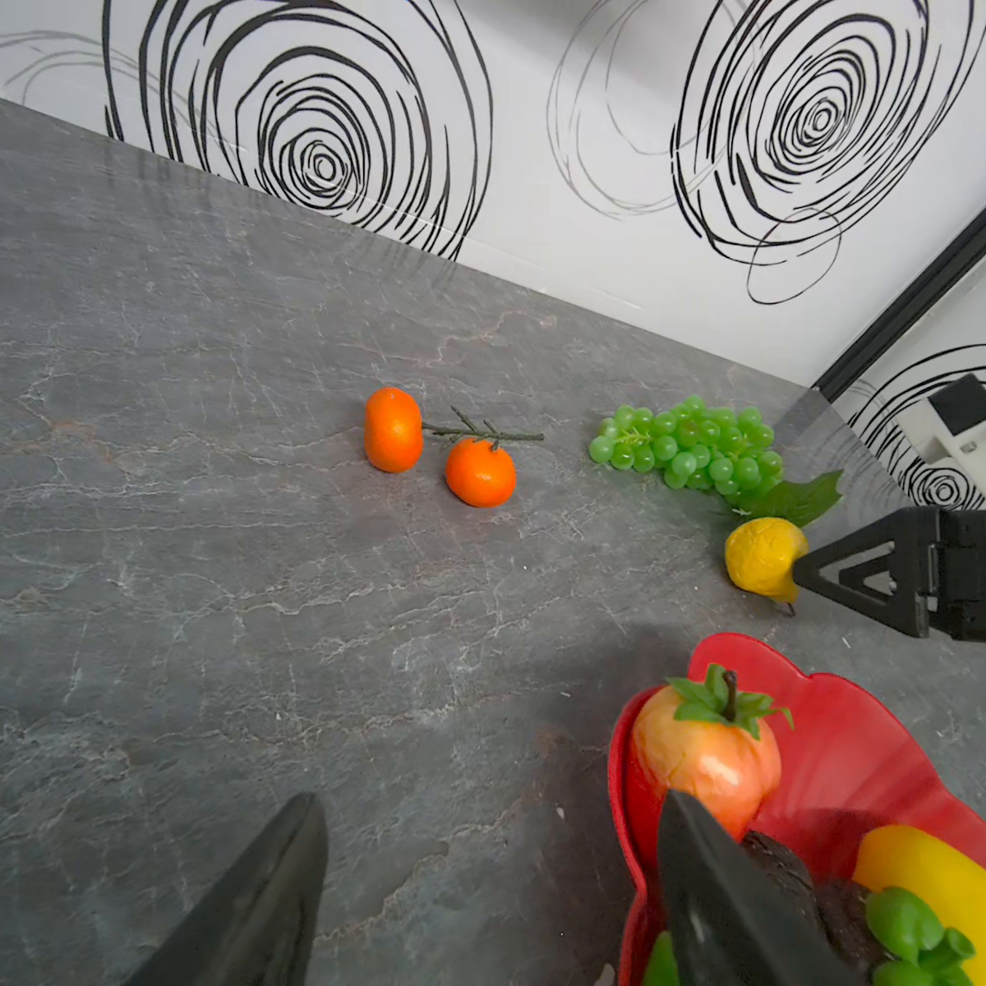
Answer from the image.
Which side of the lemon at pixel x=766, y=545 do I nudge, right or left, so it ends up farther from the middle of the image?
left
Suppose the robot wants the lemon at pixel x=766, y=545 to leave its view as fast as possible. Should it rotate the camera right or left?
left
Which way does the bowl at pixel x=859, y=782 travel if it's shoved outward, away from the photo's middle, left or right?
right
